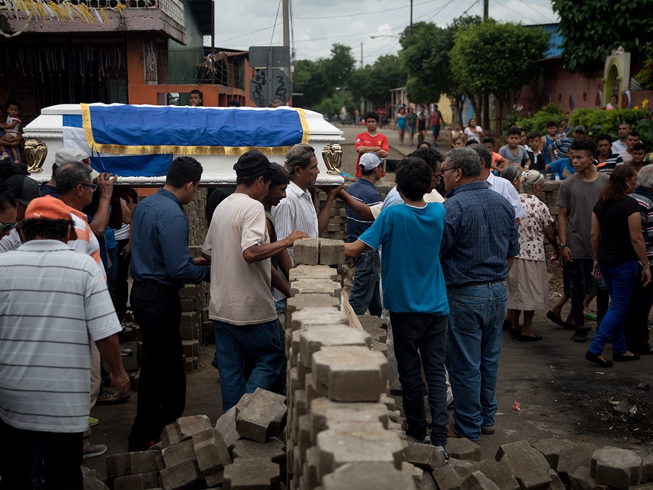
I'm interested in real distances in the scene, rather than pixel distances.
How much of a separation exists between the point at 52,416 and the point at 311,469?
61.7 inches

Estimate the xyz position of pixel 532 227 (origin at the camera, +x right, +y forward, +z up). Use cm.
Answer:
(211, 762, 18)

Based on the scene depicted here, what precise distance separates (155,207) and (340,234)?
6.87m

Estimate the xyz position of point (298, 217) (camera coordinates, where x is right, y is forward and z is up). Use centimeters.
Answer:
(-21, 549, 20)

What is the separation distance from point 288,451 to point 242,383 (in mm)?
1130

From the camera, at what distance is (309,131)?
6.14 m

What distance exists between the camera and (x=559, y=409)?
595 cm

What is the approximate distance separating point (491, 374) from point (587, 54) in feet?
59.4

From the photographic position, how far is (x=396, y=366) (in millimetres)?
5815

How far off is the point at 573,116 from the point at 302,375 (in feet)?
49.2

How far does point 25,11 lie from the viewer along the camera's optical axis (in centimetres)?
1127

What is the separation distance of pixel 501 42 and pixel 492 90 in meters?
1.75

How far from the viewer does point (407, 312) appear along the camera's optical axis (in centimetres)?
468

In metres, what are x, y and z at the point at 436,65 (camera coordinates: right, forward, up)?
(5.23, 35.25, 8.51)

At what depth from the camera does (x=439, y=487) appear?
4.03 m

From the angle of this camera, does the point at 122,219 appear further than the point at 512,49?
No

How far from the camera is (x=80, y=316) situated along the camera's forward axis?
3401 millimetres

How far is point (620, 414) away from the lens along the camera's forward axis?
5.79m

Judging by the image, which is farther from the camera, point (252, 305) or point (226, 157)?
point (226, 157)

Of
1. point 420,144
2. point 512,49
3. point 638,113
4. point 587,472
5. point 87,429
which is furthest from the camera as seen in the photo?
point 512,49

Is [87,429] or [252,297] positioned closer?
[87,429]

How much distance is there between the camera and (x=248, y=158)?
185 inches

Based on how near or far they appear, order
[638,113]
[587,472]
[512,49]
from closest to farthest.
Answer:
[587,472] → [638,113] → [512,49]
